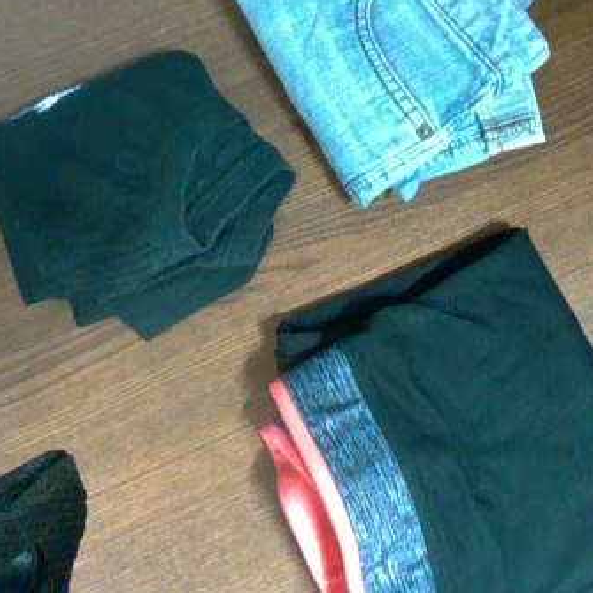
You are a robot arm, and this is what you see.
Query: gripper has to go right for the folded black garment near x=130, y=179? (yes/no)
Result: no
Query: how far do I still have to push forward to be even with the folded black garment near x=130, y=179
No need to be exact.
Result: Along the gripper's pointing direction, the folded black garment near x=130, y=179 lies ahead of the fingertips by 26 centimeters.
